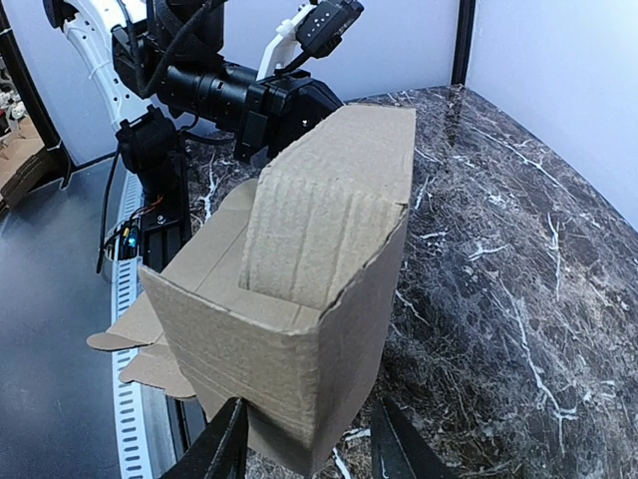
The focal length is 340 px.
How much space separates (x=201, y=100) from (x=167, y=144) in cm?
24.8

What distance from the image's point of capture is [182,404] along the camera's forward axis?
0.318 m

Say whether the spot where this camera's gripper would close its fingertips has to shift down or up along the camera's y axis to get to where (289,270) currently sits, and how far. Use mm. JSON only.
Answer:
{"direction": "up", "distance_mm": 42}

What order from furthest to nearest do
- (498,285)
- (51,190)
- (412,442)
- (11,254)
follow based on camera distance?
(51,190), (11,254), (498,285), (412,442)

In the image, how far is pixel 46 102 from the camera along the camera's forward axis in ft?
1.736

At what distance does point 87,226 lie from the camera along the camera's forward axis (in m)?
0.516

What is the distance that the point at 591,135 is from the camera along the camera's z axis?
18.99 inches

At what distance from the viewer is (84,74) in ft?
1.742

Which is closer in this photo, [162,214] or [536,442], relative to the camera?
[536,442]

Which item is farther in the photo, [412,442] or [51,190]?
[51,190]

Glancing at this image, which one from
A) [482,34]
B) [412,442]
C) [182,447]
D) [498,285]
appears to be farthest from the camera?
[482,34]

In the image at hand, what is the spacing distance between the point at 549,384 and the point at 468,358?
0.107 m

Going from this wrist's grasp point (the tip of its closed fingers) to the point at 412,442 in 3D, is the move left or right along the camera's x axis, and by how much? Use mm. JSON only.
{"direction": "right", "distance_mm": 23}

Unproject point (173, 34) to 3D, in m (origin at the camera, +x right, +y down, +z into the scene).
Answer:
(-0.102, -0.156, 0.212)

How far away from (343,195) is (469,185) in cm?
48.1

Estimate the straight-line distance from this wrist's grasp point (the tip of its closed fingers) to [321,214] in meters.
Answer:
0.062

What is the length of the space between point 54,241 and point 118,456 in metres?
0.410

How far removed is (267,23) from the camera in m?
0.593

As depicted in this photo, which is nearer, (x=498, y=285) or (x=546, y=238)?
(x=498, y=285)

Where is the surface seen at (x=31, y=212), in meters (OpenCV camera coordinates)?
(-0.604, -0.062, 0.570)

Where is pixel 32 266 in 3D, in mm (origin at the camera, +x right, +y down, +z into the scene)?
(-488, 46, 464)

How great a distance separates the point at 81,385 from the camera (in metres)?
0.327

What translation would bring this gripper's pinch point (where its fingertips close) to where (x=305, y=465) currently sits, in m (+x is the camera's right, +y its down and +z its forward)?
(-0.002, 0.031, 0.014)

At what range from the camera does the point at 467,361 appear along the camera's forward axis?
326 mm

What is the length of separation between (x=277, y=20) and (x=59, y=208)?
1.920 ft

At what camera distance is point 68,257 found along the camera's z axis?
0.470 meters

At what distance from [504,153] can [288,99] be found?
517 mm
